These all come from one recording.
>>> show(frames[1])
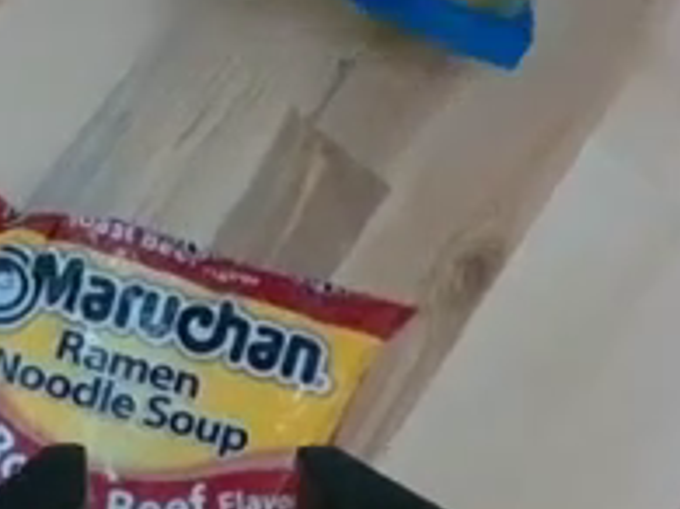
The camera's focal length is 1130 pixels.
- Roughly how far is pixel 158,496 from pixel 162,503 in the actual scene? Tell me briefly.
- Just about 0.002 m.
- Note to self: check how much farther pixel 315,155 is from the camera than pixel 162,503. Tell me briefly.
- Close to 0.083 m.
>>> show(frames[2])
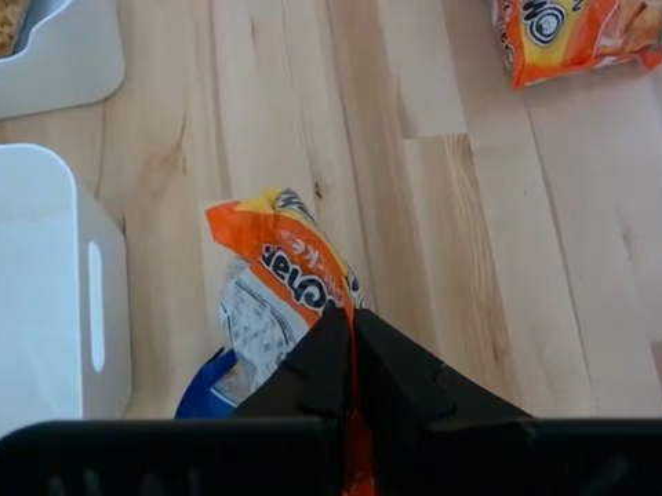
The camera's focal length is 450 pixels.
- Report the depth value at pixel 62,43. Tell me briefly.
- 0.220 m, roughly.
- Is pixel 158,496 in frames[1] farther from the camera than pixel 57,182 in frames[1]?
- No
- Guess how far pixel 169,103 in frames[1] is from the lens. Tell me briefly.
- Looks like 0.345 m.
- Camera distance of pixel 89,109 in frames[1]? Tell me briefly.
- 0.335 m or so.
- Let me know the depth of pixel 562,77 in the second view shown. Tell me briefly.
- 0.309 m, roughly.
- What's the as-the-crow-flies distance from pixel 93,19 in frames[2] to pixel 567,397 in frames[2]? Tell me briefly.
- Estimated: 0.343 m.
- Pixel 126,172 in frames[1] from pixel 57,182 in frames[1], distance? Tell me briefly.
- Approximately 0.021 m.
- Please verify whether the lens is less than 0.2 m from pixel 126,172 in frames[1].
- No
